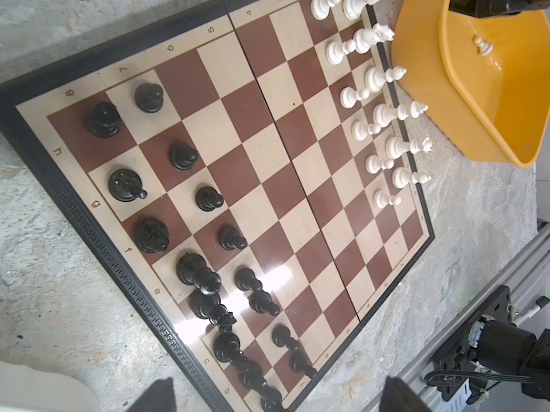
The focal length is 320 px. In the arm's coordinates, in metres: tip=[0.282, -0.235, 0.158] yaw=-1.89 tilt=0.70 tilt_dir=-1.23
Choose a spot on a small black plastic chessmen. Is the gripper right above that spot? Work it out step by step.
Small black plastic chessmen: at (124, 184)
Going straight down, the gripper lands at: (158, 285)
Gap right in the image ~ -0.022 m
Gap up in the image ~ 0.060 m
Image right, in the arm's axes = (cos(yaw), sin(yaw)) = (cos(-1.89), sin(-1.89)) = (-0.314, -0.949)
Image up, in the arm's axes = (-sin(yaw), cos(yaw)) = (0.949, -0.314)
Move = gap right * image right + gap up * image up = -0.022 * (-0.314, -0.949) + 0.060 * (0.949, -0.314) = (0.064, 0.002) m
Goal = tip + move = (0.282, -0.235) + (0.064, 0.002) = (0.346, -0.233) m
Length of the move = sqrt(0.064**2 + 0.002**2) = 0.064 m
Lined up (within 0.02 m)? 0.064 >= 0.02, so no
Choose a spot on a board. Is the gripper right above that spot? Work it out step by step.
Board: at (238, 65)
Going straight down, the gripper lands at: (158, 285)
Gap right in the image ~ 0.055 m
Gap up in the image ~ 0.138 m
Image right, in the arm's axes = (cos(yaw), sin(yaw)) = (cos(-1.89), sin(-1.89)) = (-0.314, -0.949)
Image up, in the arm's axes = (-sin(yaw), cos(yaw)) = (0.949, -0.314)
Move = gap right * image right + gap up * image up = 0.055 * (-0.314, -0.949) + 0.138 * (0.949, -0.314) = (0.114, -0.096) m
Goal = tip + move = (0.282, -0.235) + (0.114, -0.096) = (0.396, -0.331) m
Length of the move = sqrt(0.114**2 + (-0.096)**2) = 0.149 m
Lined up (within 0.02 m)? 0.149 >= 0.02, so no
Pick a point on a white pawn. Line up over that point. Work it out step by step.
White pawn: at (321, 3)
Going straight down, the gripper lands at: (158, 285)
Gap right in the image ~ 0.124 m
Gap up in the image ~ 0.194 m
Image right, in the arm's axes = (cos(yaw), sin(yaw)) = (cos(-1.89), sin(-1.89)) = (-0.314, -0.949)
Image up, in the arm's axes = (-sin(yaw), cos(yaw)) = (0.949, -0.314)
Move = gap right * image right + gap up * image up = 0.124 * (-0.314, -0.949) + 0.194 * (0.949, -0.314) = (0.145, -0.179) m
Goal = tip + move = (0.282, -0.235) + (0.145, -0.179) = (0.427, -0.414) m
Length of the move = sqrt(0.145**2 + (-0.179)**2) = 0.230 m
Lined up before the move (within 0.02 m)? 0.230 >= 0.02, so no
